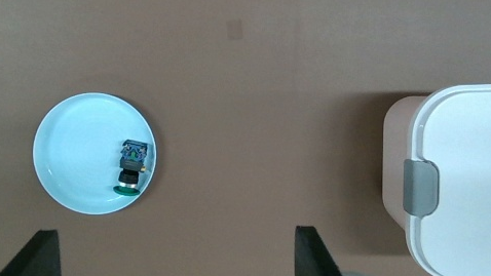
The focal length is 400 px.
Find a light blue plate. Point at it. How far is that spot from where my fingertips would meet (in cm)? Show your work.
Where the fingertips would meet: pixel (179, 234), depth ≈ 16.4 cm
Light blue plate: pixel (81, 135), depth ≈ 60.6 cm
Forward = object depth - fingertip depth = 60.6 - 16.4 = 44.2 cm
Right of the fingertips ≈ -17.7 cm
Down from the fingertips ≈ 1.6 cm
Straight-line distance = sqrt(forward^2 + right^2 + down^2) = sqrt(44.2^2 + (-17.7)^2 + 1.6^2) = 47.6 cm
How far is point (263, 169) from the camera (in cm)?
61.1
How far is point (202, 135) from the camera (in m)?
0.609
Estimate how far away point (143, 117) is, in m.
0.595
